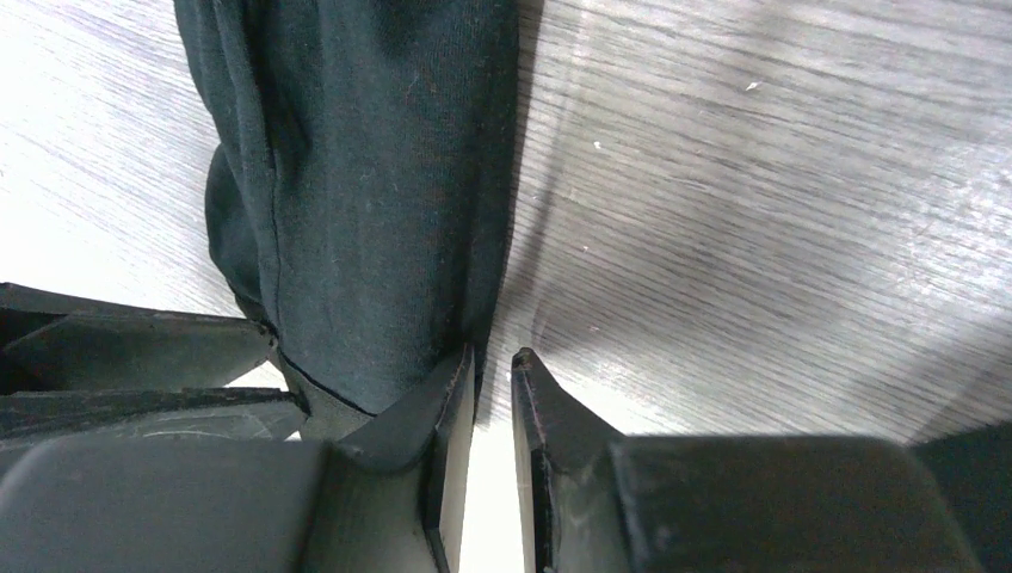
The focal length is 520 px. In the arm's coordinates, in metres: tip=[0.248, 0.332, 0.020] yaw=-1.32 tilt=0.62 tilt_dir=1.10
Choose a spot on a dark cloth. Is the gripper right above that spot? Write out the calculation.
Dark cloth: at (356, 90)
Going straight down, the gripper lands at: (504, 339)
Error right in the image: about -0.033 m
Error up in the image: about 0.072 m
Image right, in the arm's axes = (cos(yaw), sin(yaw)) = (cos(-1.32), sin(-1.32)) = (0.248, -0.969)
Image up, in the arm's axes = (-sin(yaw), cos(yaw)) = (0.969, 0.248)
Move = error right * image right + error up * image up = -0.033 * (0.248, -0.969) + 0.072 * (0.969, 0.248) = (0.062, 0.050) m
Target = tip + move = (0.248, 0.332) + (0.062, 0.050) = (0.310, 0.382) m
Distance to move = sqrt(0.062^2 + 0.050^2) = 0.080 m
Lined up (within 0.02 m)? 0.080 >= 0.02, so no
